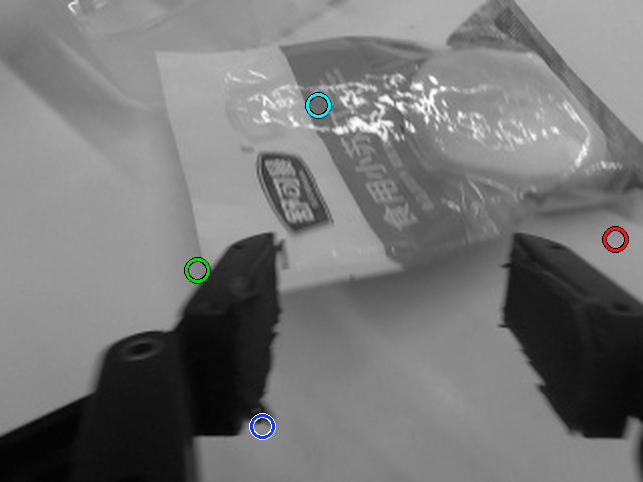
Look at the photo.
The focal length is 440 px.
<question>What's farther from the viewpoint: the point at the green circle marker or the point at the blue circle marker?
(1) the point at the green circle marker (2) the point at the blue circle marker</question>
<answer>1</answer>
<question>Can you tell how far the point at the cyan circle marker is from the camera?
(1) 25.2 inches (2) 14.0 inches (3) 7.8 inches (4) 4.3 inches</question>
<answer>3</answer>
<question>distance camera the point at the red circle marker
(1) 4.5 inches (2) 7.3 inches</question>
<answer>2</answer>
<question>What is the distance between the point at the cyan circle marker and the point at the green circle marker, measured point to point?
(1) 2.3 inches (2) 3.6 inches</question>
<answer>2</answer>
